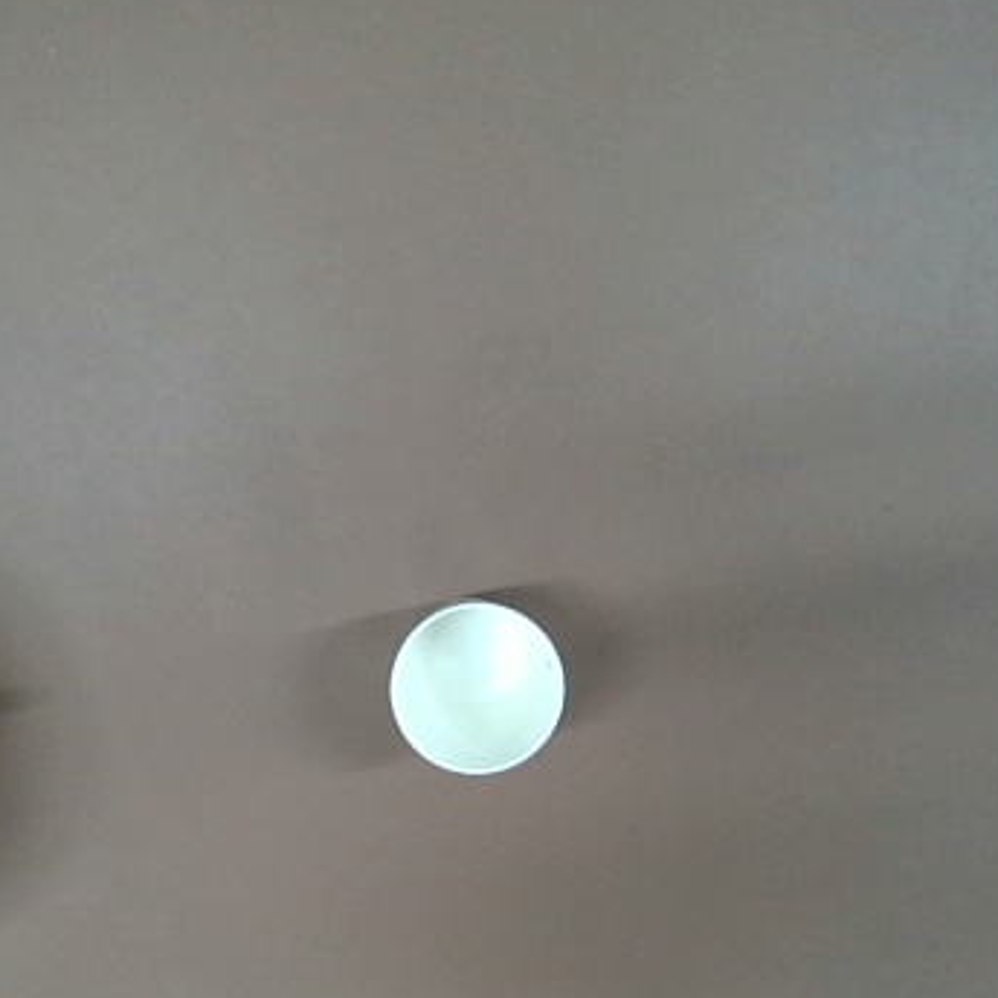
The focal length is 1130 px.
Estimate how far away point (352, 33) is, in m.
0.524
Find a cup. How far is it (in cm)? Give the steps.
Position in the image: (474, 689)
Edges: (416, 628), (539, 751)
Apparent size = √((539 - 416)² + (751 - 628)²) = 174 px
Real size ≈ 7.8 cm
Distance = focal length × real size / apparent size = 1130 × 7.8 / 174 = 50.7 cm
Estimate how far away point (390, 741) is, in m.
0.589
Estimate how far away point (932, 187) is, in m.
0.528
